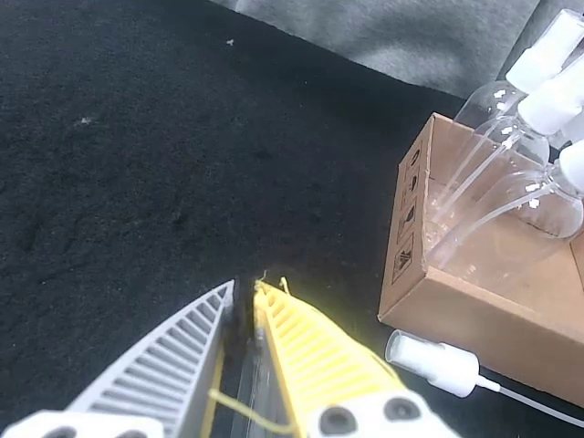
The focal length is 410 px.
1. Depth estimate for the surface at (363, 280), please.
10.1 inches
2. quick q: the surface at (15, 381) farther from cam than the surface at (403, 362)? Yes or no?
no
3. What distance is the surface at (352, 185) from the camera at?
12.4 inches
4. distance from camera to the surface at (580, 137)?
8.0 inches
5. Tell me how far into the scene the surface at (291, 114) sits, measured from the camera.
14.0 inches
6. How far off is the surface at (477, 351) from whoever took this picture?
9.1 inches
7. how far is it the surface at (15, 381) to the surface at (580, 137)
11.0 inches
